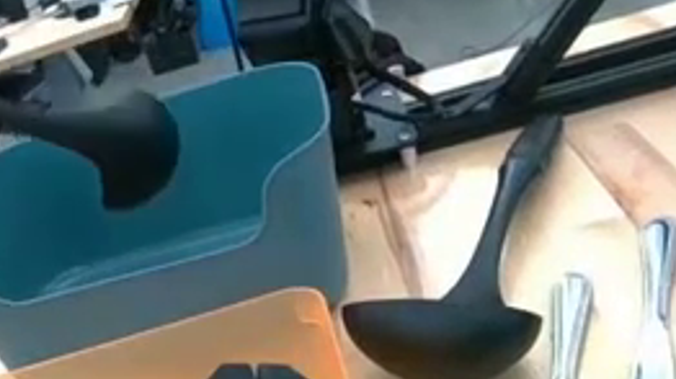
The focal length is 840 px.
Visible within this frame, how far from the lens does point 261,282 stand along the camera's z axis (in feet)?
1.64

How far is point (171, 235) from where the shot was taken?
663 millimetres

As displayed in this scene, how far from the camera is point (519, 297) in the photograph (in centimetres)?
51.4

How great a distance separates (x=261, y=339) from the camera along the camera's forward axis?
0.45 metres

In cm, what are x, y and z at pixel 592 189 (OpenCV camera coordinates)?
(16.6, 0.2, 60.5)

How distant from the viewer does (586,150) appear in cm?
65.7

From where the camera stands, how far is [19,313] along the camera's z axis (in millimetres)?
476

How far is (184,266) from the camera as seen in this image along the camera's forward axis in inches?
19.07

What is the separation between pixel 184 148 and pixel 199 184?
31mm

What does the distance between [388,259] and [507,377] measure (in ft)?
0.51

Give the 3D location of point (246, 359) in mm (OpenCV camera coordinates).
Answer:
(-51, 93, 450)

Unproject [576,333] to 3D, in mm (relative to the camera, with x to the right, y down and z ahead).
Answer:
(124, 78, 471)

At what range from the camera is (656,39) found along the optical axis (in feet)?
2.49

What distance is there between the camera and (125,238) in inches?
26.00

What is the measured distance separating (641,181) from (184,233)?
328 mm
